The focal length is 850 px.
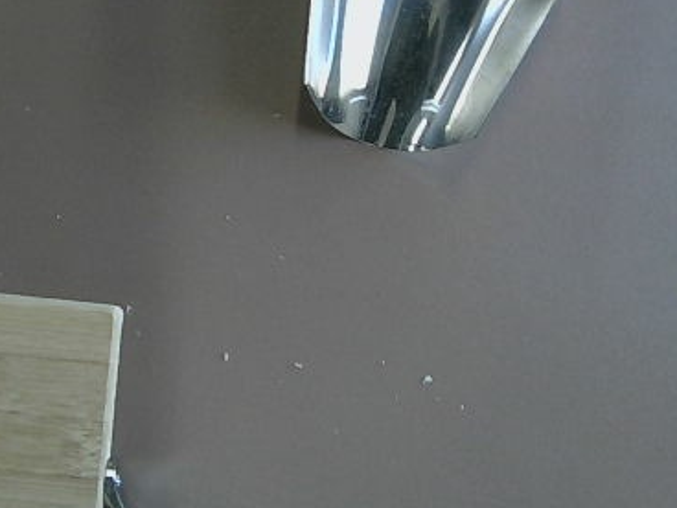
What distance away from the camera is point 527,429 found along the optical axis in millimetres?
351

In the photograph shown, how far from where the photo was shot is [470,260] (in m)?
0.344

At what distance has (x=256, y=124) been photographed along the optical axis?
0.332 meters

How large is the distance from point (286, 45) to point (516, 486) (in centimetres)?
19.8

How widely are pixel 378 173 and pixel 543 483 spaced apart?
140 millimetres

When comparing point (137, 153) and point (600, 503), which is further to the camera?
point (600, 503)

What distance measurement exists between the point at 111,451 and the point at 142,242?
0.084 metres

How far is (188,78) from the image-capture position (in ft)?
1.077

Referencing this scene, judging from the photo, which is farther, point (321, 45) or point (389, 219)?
point (389, 219)

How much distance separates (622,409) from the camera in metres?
0.354

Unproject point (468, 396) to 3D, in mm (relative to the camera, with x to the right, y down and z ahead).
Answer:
(51, 56, 348)

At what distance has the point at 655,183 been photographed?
0.349 meters

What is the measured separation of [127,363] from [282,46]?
0.458 ft

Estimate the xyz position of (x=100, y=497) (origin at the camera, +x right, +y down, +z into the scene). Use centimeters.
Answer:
(-9.1, 9.3, 32.3)

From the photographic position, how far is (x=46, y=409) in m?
0.317

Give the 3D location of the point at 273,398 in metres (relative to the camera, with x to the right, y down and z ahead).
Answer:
(-0.026, 0.057, 0.341)

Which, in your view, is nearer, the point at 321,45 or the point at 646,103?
the point at 321,45

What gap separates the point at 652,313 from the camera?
35.3cm

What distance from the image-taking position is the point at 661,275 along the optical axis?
352 millimetres

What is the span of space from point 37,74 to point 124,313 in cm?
10.0

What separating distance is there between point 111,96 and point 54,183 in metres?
0.041
